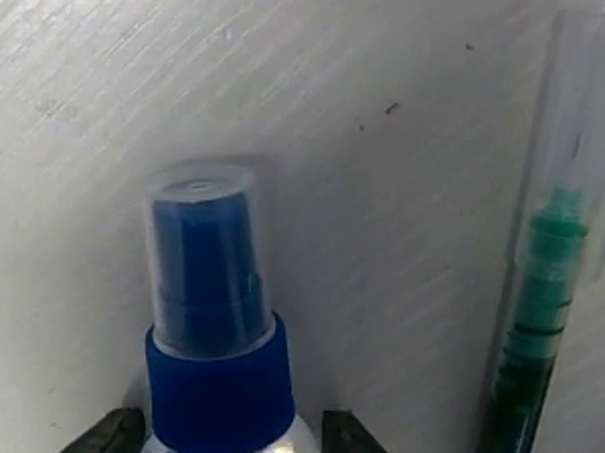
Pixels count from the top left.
Operator: Estimate depth: the spot at (x=207, y=102). I need it in centimeters. Round it. Reply in plain English.
Robot: It's about 12 centimetres away.
Operator: Report the depth value at the spot at (x=456, y=134). I need it in centimeters. Round it. Reply in plain English.
Robot: The camera is 13 centimetres from the spot at (x=456, y=134).
Operator: i need the depth for the spot at (x=290, y=102)
I need it in centimeters. Round it. Reply in plain English.
Robot: 12 centimetres from the camera.
Operator: The spot at (x=195, y=356) is how far from the camera? I need it in centimeters. Round it. Reply in plain English.
Robot: Approximately 12 centimetres.
Operator: How far is the spot at (x=43, y=259) from me, looking through this camera? I need it in centimeters. Round it. Reply in plain English.
Robot: It's 13 centimetres away.
Operator: Checking: how far is the spot at (x=31, y=120) from my camera right now? I need it in centimeters. Round it. Reply in plain English.
Robot: Estimated at 12 centimetres.
Operator: What's the distance between the spot at (x=43, y=259) and the spot at (x=456, y=134)? I need it in centimeters. Round it. Reply in plain English.
Robot: Somewhere around 7 centimetres.
Operator: Could you estimate how far the spot at (x=166, y=185) is from the camera? I need it in centimeters. Round it. Reply in plain English.
Robot: Roughly 13 centimetres from the viewpoint.
